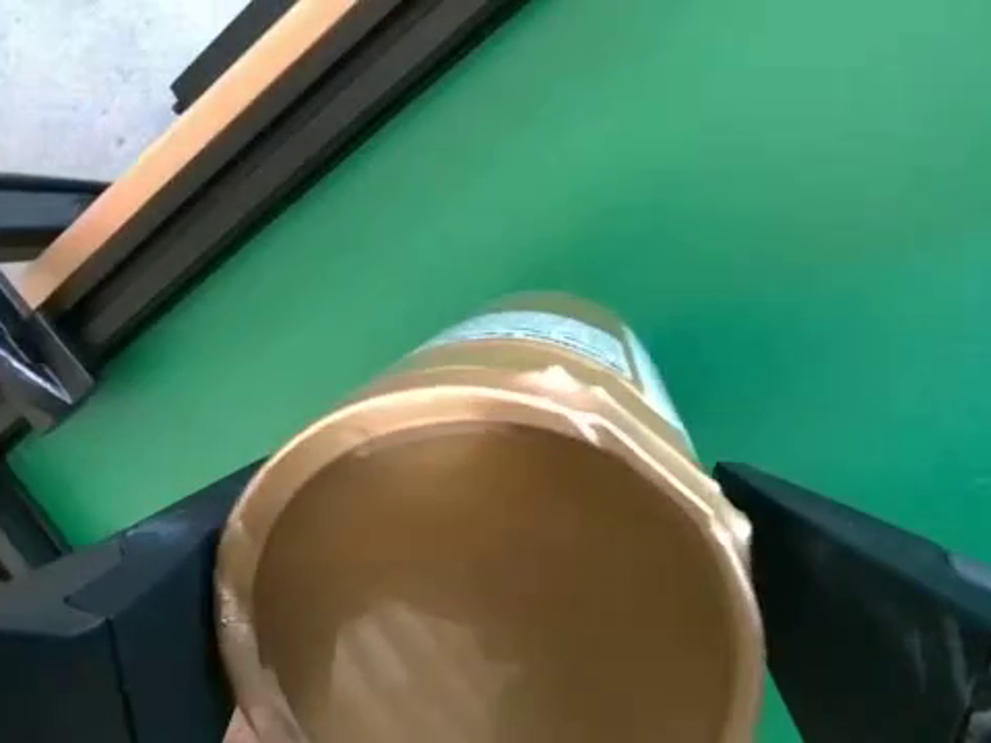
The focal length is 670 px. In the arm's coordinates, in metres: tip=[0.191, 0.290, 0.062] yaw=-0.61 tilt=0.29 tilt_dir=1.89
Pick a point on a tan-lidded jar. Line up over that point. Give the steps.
Tan-lidded jar: pixel (486, 558)
Going straight down, the gripper lands at: (503, 495)
Error right in the image ≈ 0.002 m
Error up in the image ≈ 0.002 m
Image right, in the arm's axes = (cos(yaw), sin(yaw)) = (cos(-0.61), sin(-0.61)) = (0.820, -0.573)
Image up, in the arm's axes = (-sin(yaw), cos(yaw)) = (0.573, 0.820)
Move = error right × image right + error up × image up = 0.002 × (0.820, -0.573) + 0.002 × (0.573, 0.820) = (0.003, 0.000) m
Target = tip + move = (0.191, 0.290) + (0.003, 0.000) = (0.194, 0.290) m
Distance to move = √(0.003² + 0.000²) = 0.003 m
Lined up to begin with (within 0.02 m)? 0.003 < 0.02, so yes
